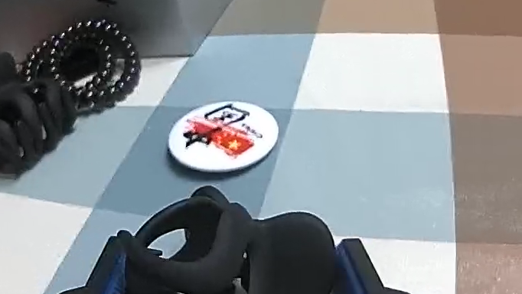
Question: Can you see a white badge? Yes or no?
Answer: yes

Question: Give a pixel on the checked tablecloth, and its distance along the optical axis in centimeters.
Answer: (455,24), 22.5 cm

